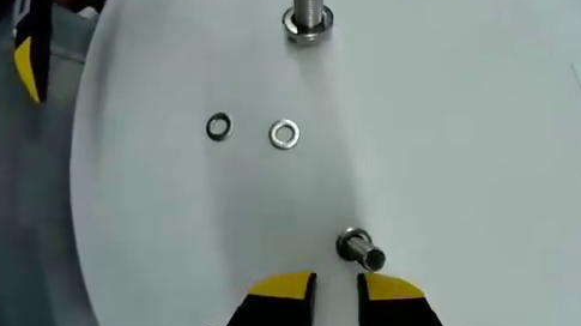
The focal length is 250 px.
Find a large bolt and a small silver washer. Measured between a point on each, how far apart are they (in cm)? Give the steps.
Large bolt: at (307, 20), depth ≈ 14.9 cm
Small silver washer: at (283, 145), depth ≈ 15.4 cm
Difference in the image plane ≈ 8.4 cm
Depth difference = 15.4 - 14.9 = 0.5 cm
Straight-line distance = √(difference in the image plane² + depth difference²) = √(8.4² + 0.5²) = 8.4 cm
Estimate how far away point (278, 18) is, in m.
0.176
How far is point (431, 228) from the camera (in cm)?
14.6
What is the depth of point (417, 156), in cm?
15.6
